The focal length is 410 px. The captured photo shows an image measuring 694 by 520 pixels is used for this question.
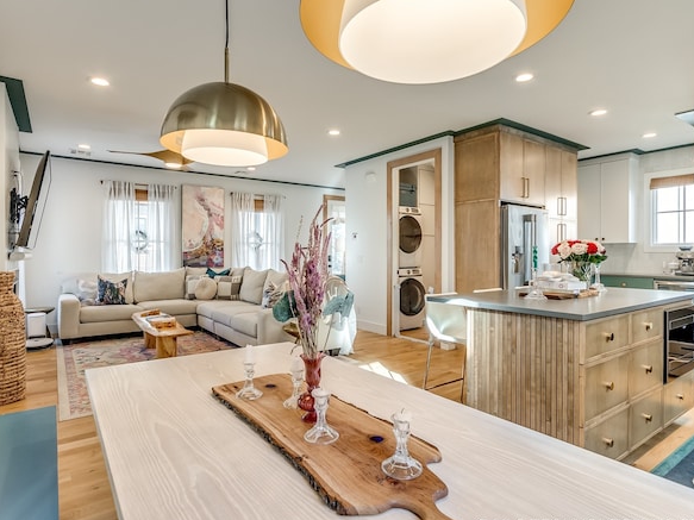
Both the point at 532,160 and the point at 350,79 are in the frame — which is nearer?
the point at 350,79

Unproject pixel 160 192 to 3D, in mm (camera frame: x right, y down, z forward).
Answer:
(-3004, -1091, 6485)

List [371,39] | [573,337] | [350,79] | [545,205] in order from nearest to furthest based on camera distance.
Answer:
[371,39] < [573,337] < [350,79] < [545,205]

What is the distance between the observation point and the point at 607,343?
83.7 inches

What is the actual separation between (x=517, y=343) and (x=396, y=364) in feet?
6.79

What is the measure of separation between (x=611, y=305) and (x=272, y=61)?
8.87ft

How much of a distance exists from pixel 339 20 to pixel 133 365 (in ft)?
4.68

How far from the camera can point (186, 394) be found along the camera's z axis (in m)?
1.29

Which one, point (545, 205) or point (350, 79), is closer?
point (350, 79)

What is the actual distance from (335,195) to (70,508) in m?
7.13

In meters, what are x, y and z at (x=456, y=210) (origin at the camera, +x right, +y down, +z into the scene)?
(1.30, -0.60, 4.90)

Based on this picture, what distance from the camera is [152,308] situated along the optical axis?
17.8ft

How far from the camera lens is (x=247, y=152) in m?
1.64

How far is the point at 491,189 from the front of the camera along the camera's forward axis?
14.7ft

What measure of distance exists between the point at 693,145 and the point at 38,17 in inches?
273

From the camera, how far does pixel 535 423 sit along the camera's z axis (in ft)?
7.10

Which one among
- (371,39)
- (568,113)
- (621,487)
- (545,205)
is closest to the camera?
(621,487)

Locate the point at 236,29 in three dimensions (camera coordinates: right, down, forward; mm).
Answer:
(-696, -1449, 2536)

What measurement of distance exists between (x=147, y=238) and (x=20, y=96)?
9.99 ft

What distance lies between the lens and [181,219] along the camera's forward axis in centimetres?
667

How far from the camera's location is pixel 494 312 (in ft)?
7.82

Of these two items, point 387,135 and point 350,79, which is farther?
point 387,135

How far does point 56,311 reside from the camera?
569 centimetres
